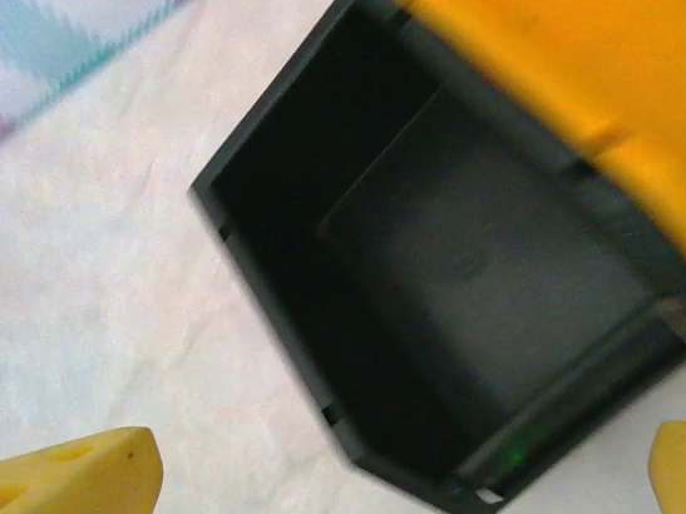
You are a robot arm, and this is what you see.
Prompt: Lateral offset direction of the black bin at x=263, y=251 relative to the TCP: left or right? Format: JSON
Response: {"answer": "left"}

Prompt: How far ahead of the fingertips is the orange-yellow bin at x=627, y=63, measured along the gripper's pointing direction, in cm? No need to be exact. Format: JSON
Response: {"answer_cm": 16}

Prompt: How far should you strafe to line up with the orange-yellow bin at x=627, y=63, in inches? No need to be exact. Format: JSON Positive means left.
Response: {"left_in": -4}

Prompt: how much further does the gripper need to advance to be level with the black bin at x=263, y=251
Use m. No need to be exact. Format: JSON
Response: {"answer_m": 0.13}

